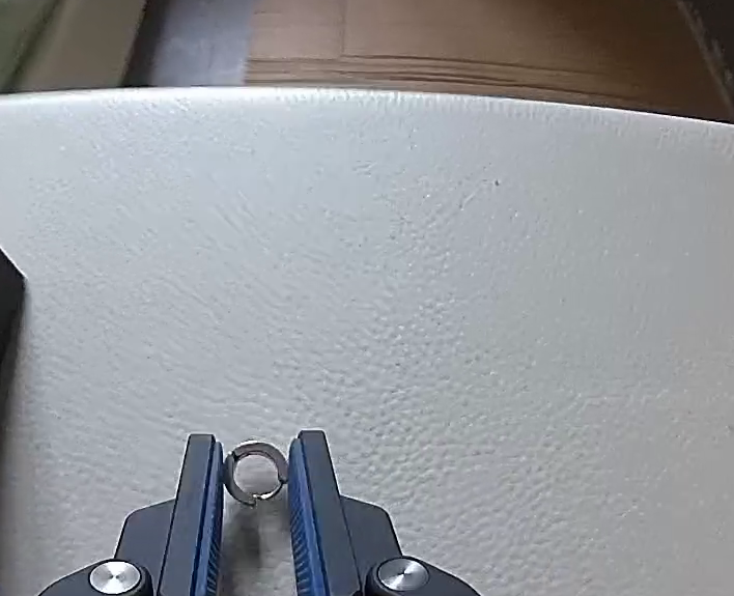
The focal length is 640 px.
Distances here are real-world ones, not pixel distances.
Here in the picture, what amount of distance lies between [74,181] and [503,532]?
0.141 m

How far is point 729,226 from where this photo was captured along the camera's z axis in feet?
0.523

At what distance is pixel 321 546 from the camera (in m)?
0.085

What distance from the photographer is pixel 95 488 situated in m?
0.126

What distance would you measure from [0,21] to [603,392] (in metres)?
0.446

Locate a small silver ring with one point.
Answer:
[254,473]

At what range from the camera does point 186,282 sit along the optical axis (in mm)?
149

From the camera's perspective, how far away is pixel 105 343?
0.141 metres

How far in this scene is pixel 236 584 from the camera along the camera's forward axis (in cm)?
12.0

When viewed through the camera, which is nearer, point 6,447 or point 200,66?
point 6,447

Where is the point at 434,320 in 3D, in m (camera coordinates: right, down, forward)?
(0.016, 0.005, 0.147)

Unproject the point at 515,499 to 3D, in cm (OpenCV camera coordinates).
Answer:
(3.3, 4.2, 12.9)

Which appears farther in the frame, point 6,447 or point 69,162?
point 69,162

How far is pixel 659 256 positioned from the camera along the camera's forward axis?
155mm

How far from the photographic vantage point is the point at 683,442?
0.134 metres

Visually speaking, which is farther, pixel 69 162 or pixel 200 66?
pixel 200 66

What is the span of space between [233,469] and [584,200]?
11.0 centimetres

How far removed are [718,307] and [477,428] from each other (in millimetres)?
74
